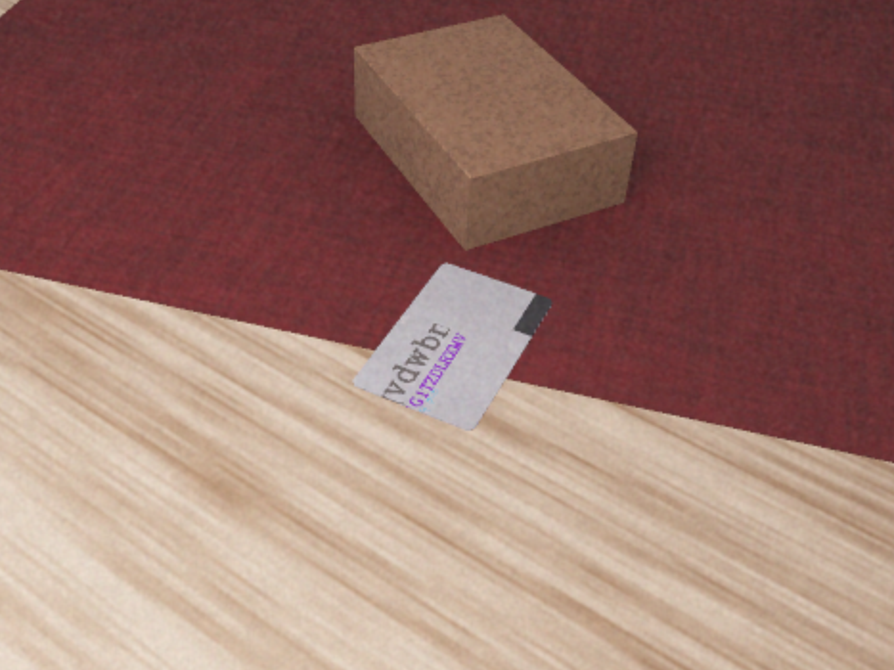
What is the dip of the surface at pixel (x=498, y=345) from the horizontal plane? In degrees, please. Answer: 0
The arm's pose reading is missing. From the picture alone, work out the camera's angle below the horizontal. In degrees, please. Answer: 44
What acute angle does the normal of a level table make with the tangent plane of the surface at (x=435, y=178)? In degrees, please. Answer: 0
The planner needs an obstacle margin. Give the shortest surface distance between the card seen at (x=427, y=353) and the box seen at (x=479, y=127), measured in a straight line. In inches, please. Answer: 0.5
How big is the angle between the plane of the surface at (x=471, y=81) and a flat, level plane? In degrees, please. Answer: 0
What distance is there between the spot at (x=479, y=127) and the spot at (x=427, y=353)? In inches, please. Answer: 4.6
